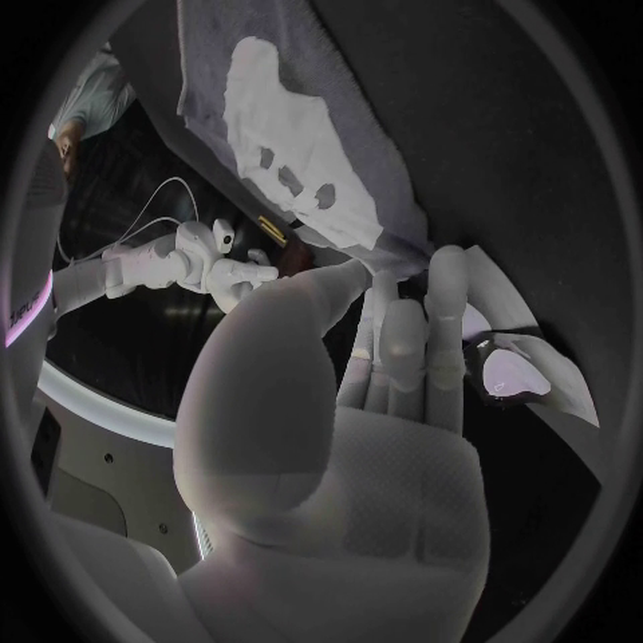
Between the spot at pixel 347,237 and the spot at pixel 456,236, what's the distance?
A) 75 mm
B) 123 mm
B) 123 mm
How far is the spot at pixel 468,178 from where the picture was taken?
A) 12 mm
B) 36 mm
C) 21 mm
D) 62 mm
D) 62 mm
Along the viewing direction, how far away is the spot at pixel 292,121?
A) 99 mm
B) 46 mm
A) 99 mm
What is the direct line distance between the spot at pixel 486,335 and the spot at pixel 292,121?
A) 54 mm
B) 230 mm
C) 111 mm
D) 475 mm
B) 230 mm
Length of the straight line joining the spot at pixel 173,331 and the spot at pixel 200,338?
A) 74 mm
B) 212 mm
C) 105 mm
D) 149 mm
B) 212 mm
